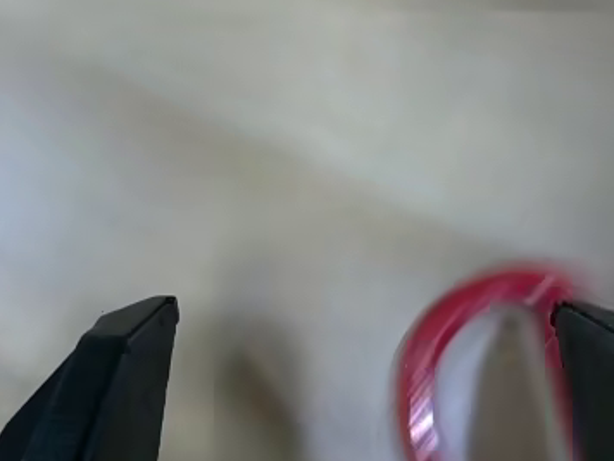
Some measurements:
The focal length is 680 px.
- I need the actual distance from the surface at (357,315) to the surface at (54,9), not the on-screen one. (in cm) Just the number.
= 10.6
- I need the actual distance from the surface at (433,230) to the surface at (326,406), not the on-screen one. (in cm) Just the number.
= 4.6
- I need the actual distance from the surface at (87,385) to the surface at (240,183), not the on-screen one. (in cm) Just the number.
= 7.6
- How far away from the viewer does the surface at (357,315) sit? (in cm) Just the number.
= 14.7
- How far is the surface at (54,9) from where the picture was taken? (in cm) Just the number.
= 17.3
